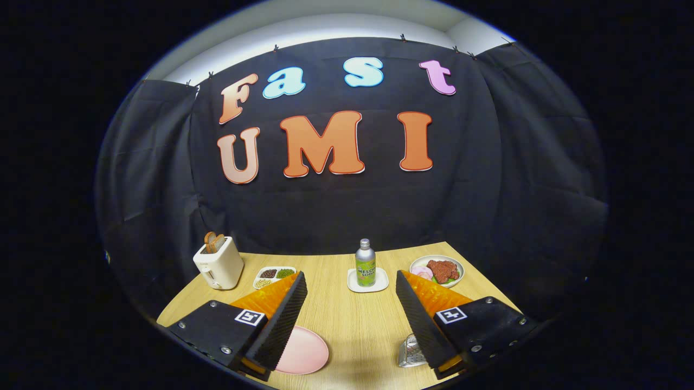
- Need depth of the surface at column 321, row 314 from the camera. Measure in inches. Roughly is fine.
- 16 in.
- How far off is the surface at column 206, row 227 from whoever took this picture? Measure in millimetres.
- 832 mm.
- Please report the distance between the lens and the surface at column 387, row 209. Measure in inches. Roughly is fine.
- 32 in.
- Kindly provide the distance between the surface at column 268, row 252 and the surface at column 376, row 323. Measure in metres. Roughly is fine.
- 0.76 m.
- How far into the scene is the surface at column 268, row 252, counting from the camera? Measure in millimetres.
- 898 mm.
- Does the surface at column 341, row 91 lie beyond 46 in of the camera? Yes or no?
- No.
